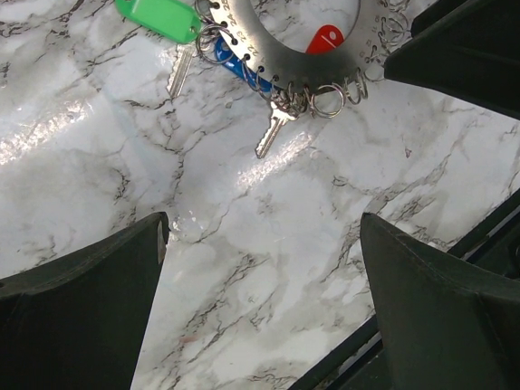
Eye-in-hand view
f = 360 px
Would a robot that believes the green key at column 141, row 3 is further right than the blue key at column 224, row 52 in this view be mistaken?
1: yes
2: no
1
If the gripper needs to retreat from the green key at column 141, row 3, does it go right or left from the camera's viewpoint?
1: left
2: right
2
